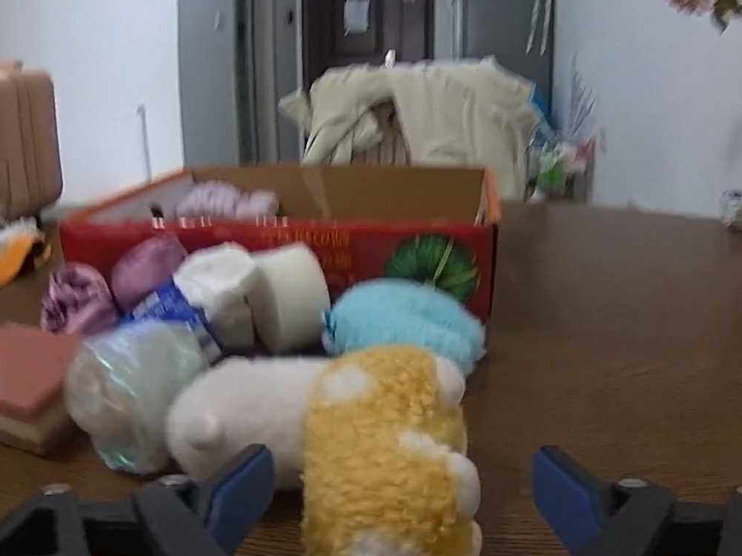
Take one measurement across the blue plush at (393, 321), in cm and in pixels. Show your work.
True span: about 8.9 cm
Edges: (326, 310), (485, 336)
Span in pixels = sqrt((485 - 326)^2 + (336 - 310)^2) = 161 px
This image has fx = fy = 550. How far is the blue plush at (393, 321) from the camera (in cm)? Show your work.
Depth = focal length * true span / span in pixels = 550 * 8.9 / 161 = 30.4 cm
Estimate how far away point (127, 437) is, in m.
0.20
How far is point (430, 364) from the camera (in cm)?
19.6
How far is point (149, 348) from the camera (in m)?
0.22
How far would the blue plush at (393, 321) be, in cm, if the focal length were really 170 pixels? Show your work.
Depth = focal length * true span / span in pixels = 170 * 8.9 / 161 = 9.4 cm
